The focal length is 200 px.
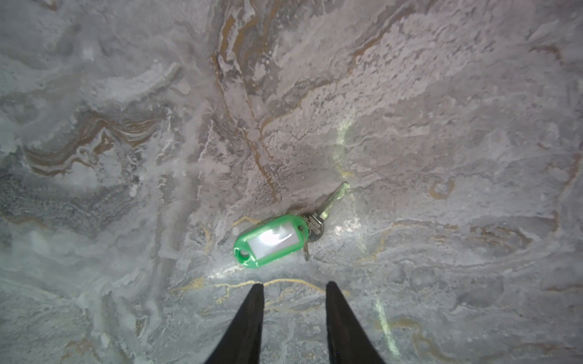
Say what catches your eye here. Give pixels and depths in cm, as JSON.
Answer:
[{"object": "oblong green plastic-tagged key", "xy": [271, 241], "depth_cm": 12.3}]

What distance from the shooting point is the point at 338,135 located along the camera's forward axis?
11.4cm

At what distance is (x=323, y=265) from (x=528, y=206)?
128 mm

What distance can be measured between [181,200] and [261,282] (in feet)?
0.230

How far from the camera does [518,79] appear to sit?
0.108 metres

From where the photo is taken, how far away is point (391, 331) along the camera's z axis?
14.3 cm

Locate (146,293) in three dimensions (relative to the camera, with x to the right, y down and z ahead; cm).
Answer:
(-9.8, 7.2, 13.6)

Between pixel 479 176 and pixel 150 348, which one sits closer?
pixel 479 176

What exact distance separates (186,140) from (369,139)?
102 mm

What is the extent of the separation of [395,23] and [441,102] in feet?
0.151

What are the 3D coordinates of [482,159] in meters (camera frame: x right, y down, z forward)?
(0.108, -0.010, 0.117)

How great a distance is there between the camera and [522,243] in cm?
12.8

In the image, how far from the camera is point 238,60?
10.6 centimetres

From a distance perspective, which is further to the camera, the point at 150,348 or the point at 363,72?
the point at 150,348

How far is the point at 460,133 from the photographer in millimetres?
114

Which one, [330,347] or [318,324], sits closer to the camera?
[330,347]

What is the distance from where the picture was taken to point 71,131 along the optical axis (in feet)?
0.371

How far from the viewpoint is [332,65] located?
106 millimetres
